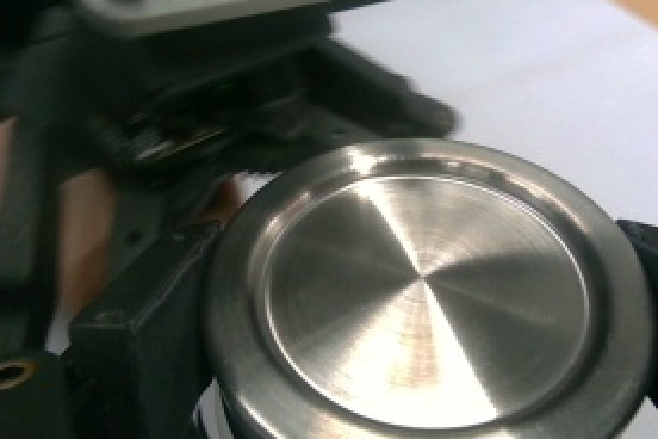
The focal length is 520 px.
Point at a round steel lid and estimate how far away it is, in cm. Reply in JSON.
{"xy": [430, 328], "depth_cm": 7.5}
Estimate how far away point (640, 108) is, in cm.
37.5
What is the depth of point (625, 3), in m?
0.512
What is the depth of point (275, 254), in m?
0.082
